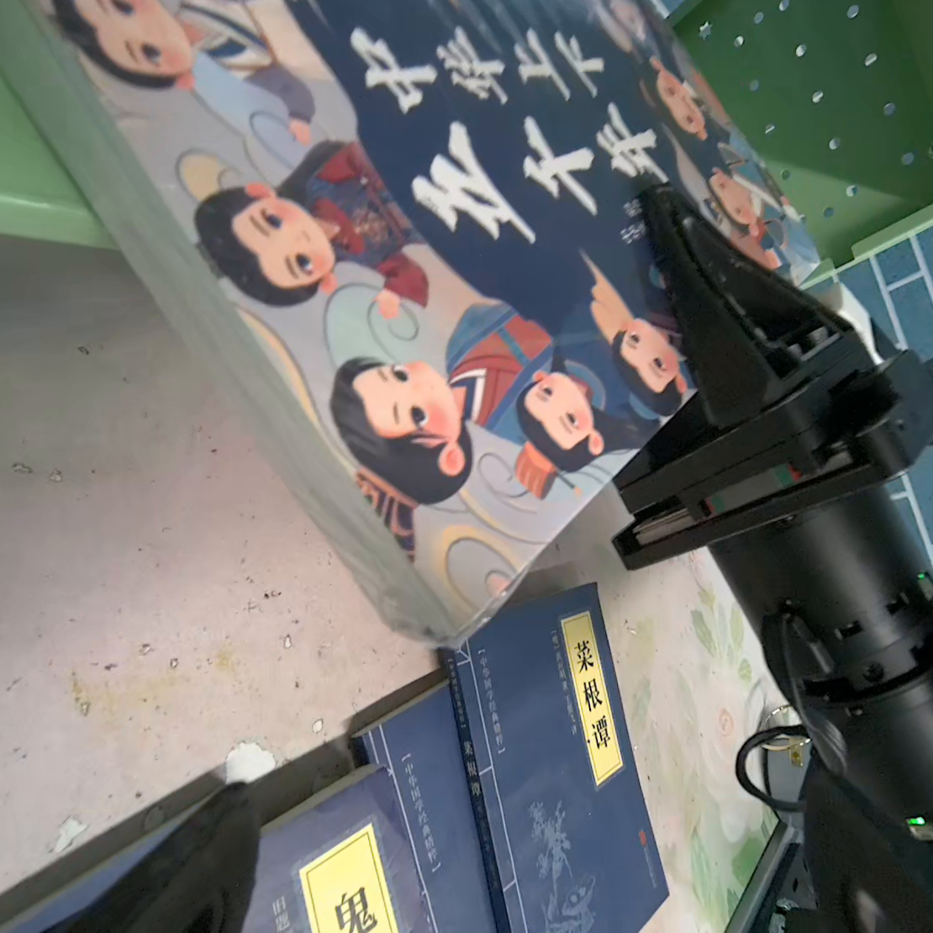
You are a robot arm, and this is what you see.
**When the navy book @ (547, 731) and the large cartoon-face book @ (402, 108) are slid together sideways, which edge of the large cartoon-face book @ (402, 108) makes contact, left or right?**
right

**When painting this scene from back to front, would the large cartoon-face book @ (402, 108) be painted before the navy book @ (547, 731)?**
no

